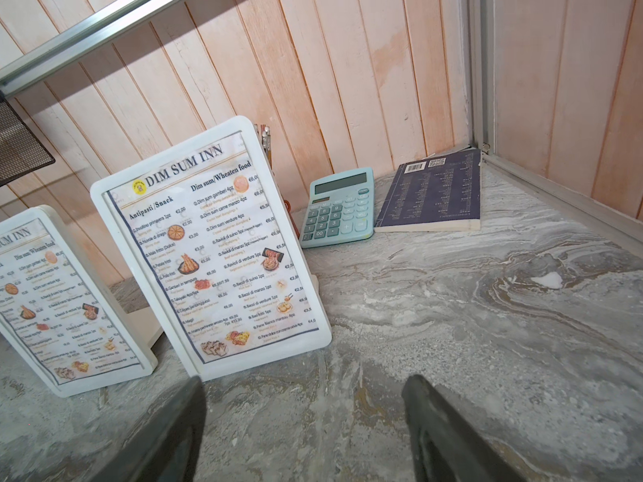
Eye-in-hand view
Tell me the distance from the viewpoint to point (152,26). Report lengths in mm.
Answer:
430 mm
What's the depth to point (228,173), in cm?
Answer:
24.7 cm
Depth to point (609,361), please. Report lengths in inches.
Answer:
7.9 in
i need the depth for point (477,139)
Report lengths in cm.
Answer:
52.9 cm
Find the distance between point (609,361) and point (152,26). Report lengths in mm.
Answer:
674 mm
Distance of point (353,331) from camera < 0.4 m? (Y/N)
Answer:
Y
